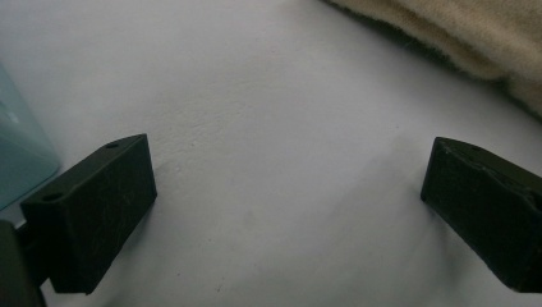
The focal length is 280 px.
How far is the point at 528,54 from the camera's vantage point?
98 millimetres

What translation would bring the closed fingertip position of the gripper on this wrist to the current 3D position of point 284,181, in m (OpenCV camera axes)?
(-0.006, 0.003, -0.015)

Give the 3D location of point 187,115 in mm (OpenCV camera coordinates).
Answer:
(-32, -14, 108)

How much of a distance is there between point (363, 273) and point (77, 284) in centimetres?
7.6

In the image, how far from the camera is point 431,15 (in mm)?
109

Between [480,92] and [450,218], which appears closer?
[450,218]

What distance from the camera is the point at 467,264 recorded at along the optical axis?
8.8cm

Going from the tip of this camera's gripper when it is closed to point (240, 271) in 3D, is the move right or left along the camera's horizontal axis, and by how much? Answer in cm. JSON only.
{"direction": "left", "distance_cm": 2.0}

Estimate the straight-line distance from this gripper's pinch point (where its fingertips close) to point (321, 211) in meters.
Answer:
0.024

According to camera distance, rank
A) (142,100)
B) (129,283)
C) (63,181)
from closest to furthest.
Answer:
1. (63,181)
2. (129,283)
3. (142,100)

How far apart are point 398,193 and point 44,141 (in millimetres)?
123

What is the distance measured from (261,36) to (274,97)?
3.5cm

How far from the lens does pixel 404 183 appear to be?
0.099 metres

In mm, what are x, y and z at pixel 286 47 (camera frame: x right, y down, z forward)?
(8, -47, 125)

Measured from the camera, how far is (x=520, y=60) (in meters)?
0.099

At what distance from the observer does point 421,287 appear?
8.5 centimetres

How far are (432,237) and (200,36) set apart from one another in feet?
0.404

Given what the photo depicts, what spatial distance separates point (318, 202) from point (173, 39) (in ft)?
0.315

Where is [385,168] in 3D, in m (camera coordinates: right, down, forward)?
(0.042, 0.006, 0.101)

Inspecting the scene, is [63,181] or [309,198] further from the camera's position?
[309,198]

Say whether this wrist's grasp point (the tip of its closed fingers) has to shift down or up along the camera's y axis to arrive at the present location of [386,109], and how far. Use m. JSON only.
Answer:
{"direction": "up", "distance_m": 0.024}

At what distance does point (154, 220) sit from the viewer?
0.090 m

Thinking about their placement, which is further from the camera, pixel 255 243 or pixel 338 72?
pixel 338 72

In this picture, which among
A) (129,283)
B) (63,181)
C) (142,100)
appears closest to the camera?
(63,181)

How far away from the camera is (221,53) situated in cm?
12.2

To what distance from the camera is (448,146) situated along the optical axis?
0.076m

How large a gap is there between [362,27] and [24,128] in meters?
0.139
